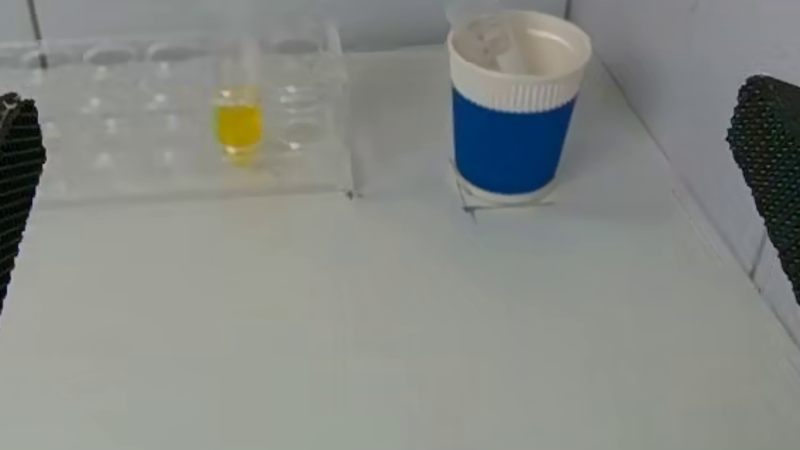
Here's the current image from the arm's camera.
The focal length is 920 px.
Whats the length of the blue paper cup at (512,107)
about 108 mm
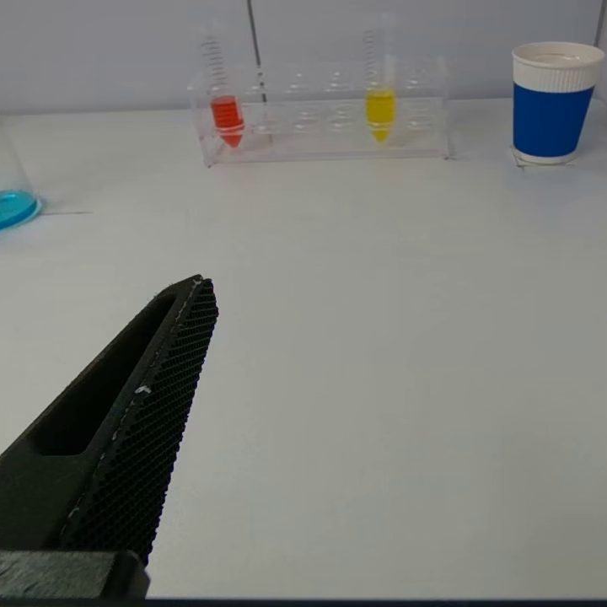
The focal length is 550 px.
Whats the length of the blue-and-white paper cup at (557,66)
about 107 mm
